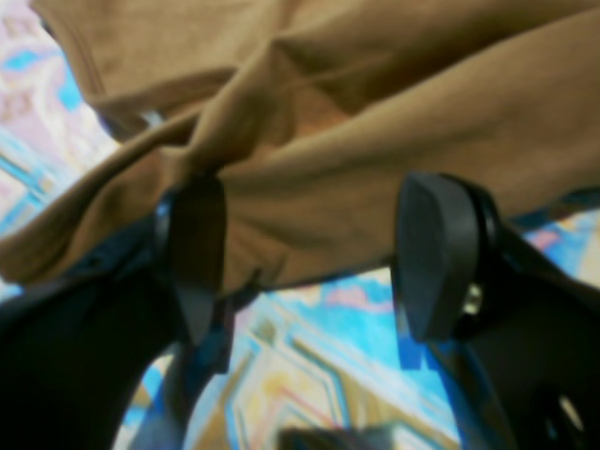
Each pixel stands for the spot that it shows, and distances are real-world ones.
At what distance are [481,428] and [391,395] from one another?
1.11 inches

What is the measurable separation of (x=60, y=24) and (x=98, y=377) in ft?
0.639

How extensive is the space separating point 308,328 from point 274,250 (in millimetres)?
29

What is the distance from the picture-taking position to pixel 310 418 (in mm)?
125

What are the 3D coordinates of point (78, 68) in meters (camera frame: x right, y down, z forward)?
(-0.099, -0.070, 0.183)

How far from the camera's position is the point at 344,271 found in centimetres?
13.7

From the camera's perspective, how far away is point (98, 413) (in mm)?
70

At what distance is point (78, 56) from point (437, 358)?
200 mm

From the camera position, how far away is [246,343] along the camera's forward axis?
0.136 m

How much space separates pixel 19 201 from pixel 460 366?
180 mm

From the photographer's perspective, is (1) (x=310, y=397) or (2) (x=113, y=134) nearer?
(1) (x=310, y=397)

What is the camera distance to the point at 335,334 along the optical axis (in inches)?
5.26

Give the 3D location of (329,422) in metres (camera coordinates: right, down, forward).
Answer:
(0.010, 0.062, 0.124)

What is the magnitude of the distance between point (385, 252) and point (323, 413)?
0.181 ft

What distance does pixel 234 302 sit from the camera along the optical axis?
0.462 feet

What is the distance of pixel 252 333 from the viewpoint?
0.137 metres

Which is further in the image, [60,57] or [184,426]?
[60,57]

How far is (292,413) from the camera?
12.6 cm

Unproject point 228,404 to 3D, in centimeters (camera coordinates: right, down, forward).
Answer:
(-2.3, 5.9, 13.0)

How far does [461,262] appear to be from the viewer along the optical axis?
0.248 feet
